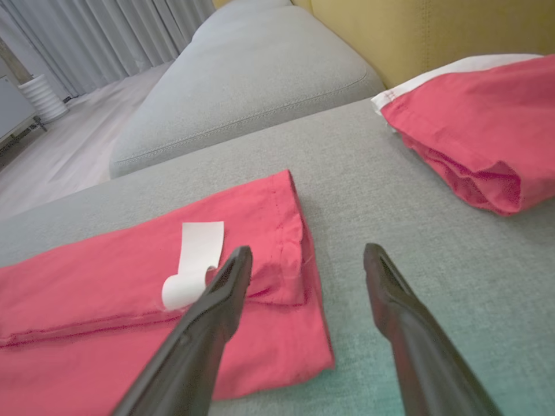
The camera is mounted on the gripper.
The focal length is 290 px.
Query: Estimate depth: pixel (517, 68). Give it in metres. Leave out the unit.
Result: 0.192
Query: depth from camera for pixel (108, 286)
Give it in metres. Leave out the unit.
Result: 0.181
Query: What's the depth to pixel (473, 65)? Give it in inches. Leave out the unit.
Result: 8.8
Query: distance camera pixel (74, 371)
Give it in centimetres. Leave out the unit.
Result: 15.7
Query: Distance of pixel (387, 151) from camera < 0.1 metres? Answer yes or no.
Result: No
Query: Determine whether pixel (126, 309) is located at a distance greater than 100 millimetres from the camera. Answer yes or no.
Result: Yes
